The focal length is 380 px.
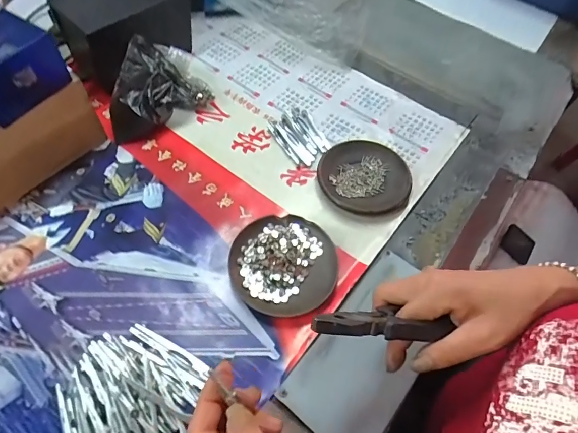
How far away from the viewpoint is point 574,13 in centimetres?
65.1

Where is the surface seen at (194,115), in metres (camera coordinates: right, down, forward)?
(-0.136, -0.146, 0.551)

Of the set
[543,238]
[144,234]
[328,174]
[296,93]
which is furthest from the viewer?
[543,238]

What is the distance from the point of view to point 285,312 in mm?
392

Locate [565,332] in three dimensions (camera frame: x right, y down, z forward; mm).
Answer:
(186, 78, 261)

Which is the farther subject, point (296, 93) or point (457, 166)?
point (296, 93)

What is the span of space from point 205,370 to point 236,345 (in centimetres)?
3.7

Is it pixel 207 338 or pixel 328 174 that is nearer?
pixel 207 338

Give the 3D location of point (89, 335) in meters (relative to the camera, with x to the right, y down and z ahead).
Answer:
(-0.196, 0.117, 0.379)

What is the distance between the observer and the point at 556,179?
146.8cm

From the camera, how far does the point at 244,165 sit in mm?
505

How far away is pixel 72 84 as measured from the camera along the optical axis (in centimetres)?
41.9

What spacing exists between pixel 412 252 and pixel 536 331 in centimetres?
17.7

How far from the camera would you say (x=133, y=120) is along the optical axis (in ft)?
1.638

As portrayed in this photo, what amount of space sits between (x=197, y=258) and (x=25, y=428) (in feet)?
0.688

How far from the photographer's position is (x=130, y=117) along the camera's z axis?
0.497 metres

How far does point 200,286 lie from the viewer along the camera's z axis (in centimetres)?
41.2

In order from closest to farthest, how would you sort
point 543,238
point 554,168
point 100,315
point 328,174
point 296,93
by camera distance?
point 100,315
point 328,174
point 296,93
point 543,238
point 554,168

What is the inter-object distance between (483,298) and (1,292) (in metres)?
0.457

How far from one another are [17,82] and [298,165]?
314mm

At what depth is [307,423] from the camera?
1.136ft

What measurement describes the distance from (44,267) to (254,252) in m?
0.227

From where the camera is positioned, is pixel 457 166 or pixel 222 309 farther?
pixel 457 166
